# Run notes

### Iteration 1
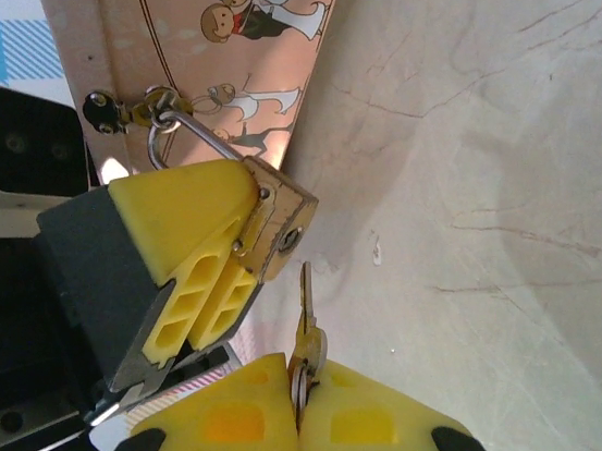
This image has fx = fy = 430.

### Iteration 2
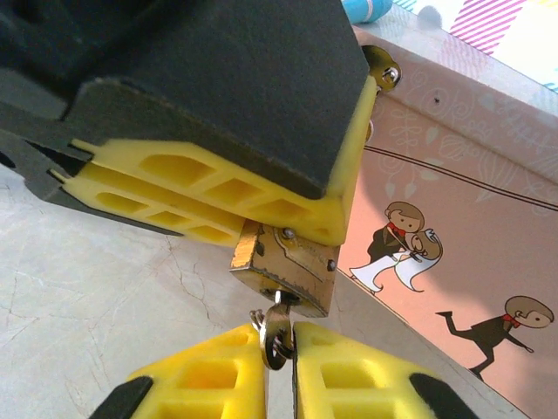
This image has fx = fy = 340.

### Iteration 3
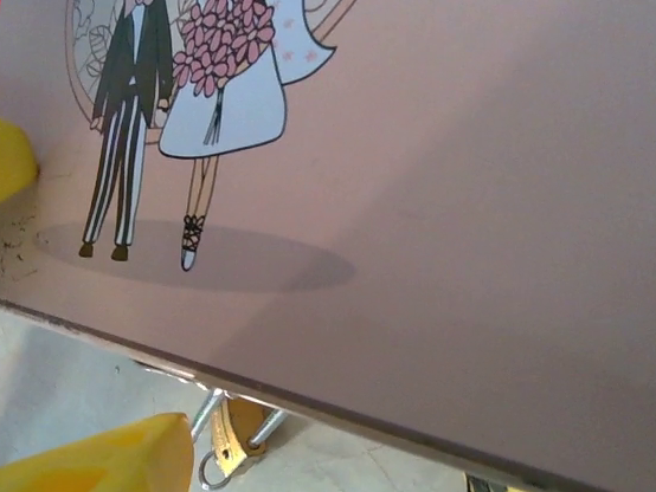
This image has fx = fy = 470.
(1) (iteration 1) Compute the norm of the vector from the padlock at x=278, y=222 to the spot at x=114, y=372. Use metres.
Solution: 0.061
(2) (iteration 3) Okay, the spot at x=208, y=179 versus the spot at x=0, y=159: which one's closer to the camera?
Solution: spot at x=208, y=179
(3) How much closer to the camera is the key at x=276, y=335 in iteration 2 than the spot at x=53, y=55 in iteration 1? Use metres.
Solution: 0.555
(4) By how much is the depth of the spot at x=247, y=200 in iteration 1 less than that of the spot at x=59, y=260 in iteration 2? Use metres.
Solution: 0.074
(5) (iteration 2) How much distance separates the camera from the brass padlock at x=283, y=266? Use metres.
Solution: 0.076
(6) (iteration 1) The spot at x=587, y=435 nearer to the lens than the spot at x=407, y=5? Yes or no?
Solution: yes
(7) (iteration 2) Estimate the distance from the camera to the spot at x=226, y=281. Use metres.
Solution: 0.202
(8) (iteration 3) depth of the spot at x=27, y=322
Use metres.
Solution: 0.299
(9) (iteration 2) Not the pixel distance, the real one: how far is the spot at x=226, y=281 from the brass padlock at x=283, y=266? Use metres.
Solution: 0.133
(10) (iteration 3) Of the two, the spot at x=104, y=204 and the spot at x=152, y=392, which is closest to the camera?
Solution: spot at x=104, y=204
